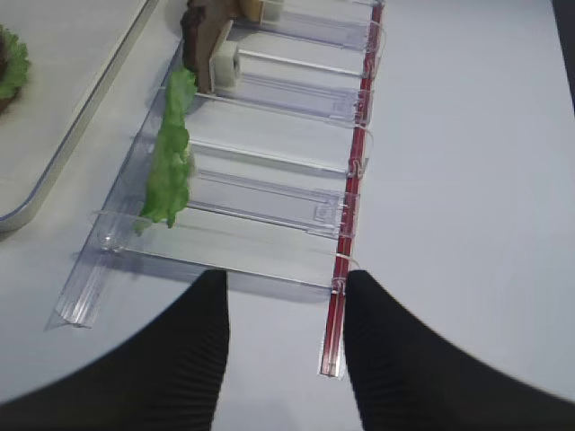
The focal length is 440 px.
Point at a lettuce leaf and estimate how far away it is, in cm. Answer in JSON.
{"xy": [172, 166], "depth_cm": 25.6}
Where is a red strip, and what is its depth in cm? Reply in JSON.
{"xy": [334, 327], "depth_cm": 30.1}
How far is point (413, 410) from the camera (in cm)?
6.3
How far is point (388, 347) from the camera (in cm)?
7.9
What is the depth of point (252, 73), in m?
0.42
